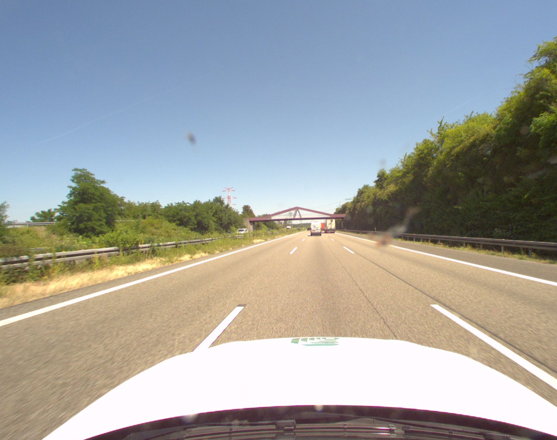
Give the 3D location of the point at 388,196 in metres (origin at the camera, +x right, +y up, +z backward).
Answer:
(19.80, 4.15, -51.09)

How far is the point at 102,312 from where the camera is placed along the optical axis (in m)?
5.81

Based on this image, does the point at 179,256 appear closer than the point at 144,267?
No

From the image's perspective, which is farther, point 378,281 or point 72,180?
point 72,180

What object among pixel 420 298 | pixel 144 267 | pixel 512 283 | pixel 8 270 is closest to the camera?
pixel 420 298

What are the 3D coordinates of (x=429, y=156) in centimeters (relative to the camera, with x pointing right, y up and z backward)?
(1893, 771, -3501)

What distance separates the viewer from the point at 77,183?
49.5 meters

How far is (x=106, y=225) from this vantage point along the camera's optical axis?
52.3 metres

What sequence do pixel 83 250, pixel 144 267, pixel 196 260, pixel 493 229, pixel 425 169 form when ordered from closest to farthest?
1. pixel 83 250
2. pixel 144 267
3. pixel 196 260
4. pixel 493 229
5. pixel 425 169

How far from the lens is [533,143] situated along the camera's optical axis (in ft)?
53.6

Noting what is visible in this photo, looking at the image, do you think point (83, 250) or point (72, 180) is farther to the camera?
point (72, 180)

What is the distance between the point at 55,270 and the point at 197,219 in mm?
73865

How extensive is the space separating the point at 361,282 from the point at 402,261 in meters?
5.14

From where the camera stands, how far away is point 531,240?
46.7ft

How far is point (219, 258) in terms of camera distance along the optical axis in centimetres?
1573

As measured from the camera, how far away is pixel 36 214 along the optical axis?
211ft

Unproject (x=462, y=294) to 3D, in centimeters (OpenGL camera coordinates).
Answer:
(403, -162, -601)

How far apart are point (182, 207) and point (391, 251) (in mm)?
69077

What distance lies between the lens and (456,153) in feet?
86.3

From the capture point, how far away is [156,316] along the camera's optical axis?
5.39 metres

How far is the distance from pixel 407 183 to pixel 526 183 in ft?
79.6

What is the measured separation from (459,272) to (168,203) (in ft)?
251

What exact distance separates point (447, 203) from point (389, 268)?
21305 mm
